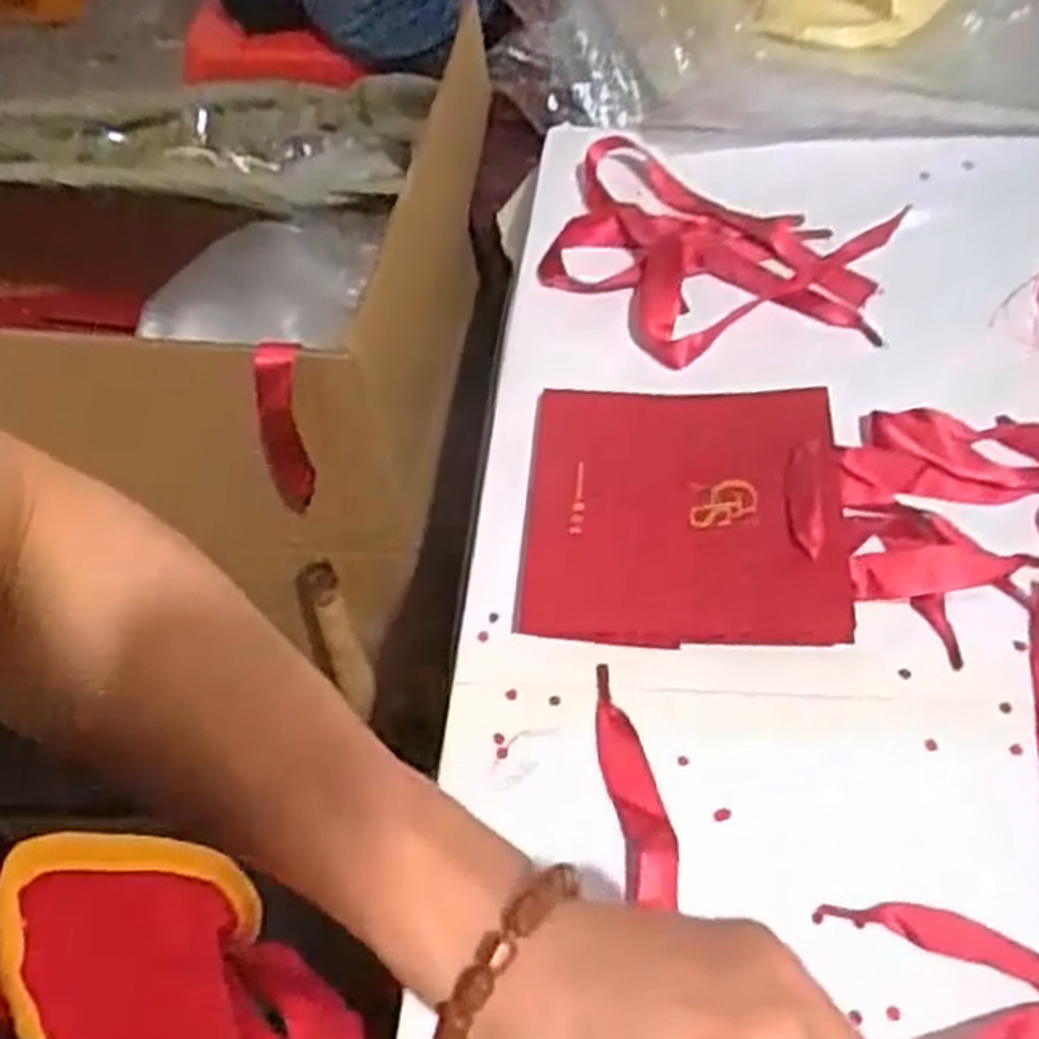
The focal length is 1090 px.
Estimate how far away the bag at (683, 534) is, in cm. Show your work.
Opposite edges: (524, 522), (845, 524)
Actual size ≈ 14.5 cm
Size in the image = √((845 - 524)² + (524 - 522)²) = 321 px
Depth = focal length · actual size / size in the image = 1090 · 14.5 / 321 = 49.2 cm
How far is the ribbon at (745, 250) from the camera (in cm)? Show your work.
Opposite edges: (542, 257), (882, 343)
Actual size ≈ 18.9 cm
Size in the image = √((882 - 542)² + (343 - 257)²) = 351 px
Depth = focal length · actual size / size in the image = 1090 · 18.9 / 351 = 58.7 cm
